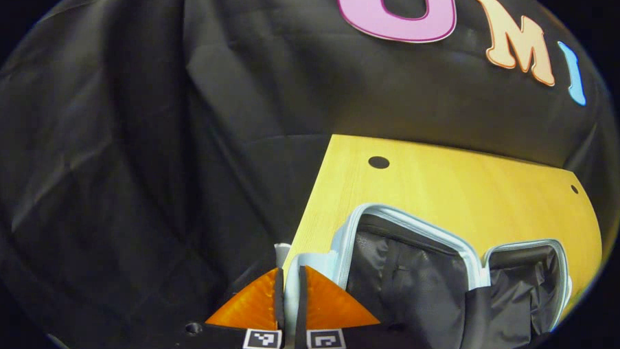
Q1. Which has the larger distance to the camera, the spot at pixel x=428, y=39 or the spot at pixel x=107, y=196?
A1. the spot at pixel x=428, y=39

Q2. Which is at a greater distance from the camera, the spot at pixel x=221, y=317 or the spot at pixel x=141, y=267?
A2. the spot at pixel x=141, y=267

Q3. Is the spot at pixel x=325, y=113 more distant from the camera than 100 centimetres?
A3. no

Q4. If I'm looking through this camera, how far away is the spot at pixel x=162, y=179?
A4. ~44.2 centimetres

